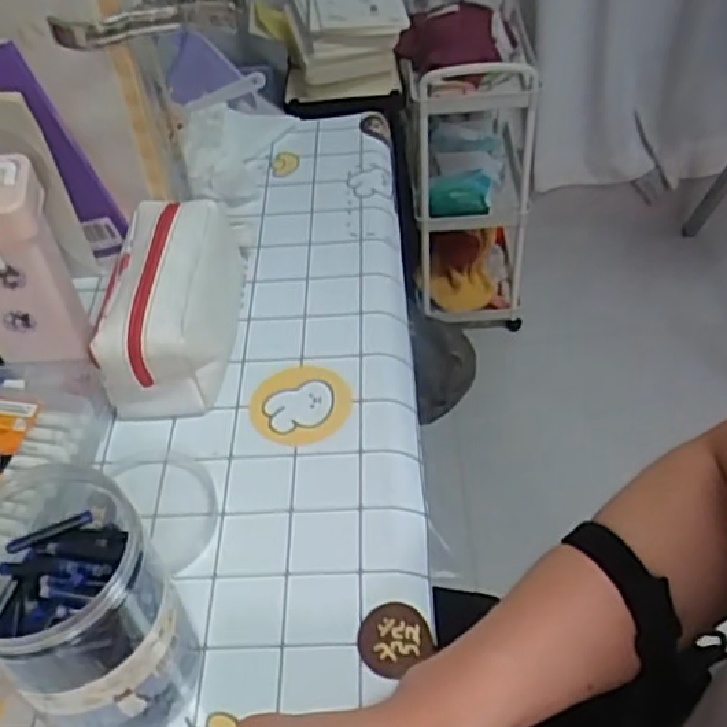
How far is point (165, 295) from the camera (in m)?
0.621
